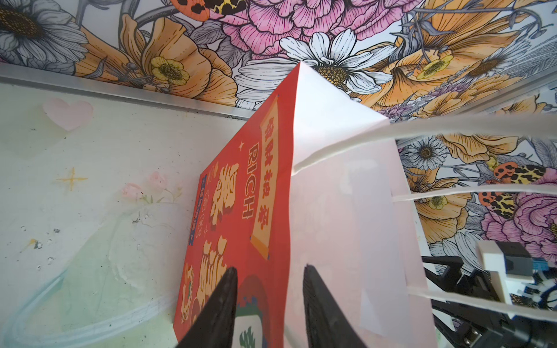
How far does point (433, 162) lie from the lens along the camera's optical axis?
0.724 metres

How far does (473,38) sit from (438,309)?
45.0 centimetres

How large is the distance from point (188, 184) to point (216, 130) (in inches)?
4.63

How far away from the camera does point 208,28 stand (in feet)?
0.905

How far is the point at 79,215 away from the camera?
25.7cm

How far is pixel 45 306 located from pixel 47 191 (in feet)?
0.409

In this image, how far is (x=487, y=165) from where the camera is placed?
1.997ft

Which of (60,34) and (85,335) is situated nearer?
(85,335)

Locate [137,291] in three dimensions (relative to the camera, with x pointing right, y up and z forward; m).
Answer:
(-0.180, -0.156, 0.263)

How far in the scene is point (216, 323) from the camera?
0.209 feet

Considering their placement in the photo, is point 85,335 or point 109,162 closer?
point 85,335

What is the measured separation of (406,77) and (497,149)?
0.428 metres

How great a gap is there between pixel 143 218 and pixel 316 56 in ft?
1.239

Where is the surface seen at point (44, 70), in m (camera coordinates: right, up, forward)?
(-0.343, 0.137, 0.294)

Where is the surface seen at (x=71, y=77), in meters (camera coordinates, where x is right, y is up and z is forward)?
(-0.316, 0.133, 0.308)

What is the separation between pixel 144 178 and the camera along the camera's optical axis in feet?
1.004

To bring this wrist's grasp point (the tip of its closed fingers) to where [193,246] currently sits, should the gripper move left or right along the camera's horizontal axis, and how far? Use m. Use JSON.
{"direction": "left", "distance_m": 0.106}

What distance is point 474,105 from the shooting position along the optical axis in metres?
0.613

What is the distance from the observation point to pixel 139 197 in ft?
0.969

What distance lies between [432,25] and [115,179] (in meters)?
0.555

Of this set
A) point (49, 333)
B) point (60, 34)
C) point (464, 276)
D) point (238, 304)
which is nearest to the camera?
point (238, 304)

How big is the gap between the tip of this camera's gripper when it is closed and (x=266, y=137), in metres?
0.094

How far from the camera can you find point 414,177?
779mm

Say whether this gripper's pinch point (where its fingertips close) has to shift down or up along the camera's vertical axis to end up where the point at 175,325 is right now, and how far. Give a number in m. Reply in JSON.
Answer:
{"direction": "down", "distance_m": 0.141}

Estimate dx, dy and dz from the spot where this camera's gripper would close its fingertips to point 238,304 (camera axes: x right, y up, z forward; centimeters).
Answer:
(-2.1, -3.1, 3.1)

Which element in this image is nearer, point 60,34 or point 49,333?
point 49,333

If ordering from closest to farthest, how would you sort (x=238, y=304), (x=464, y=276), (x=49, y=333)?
(x=238, y=304) → (x=49, y=333) → (x=464, y=276)
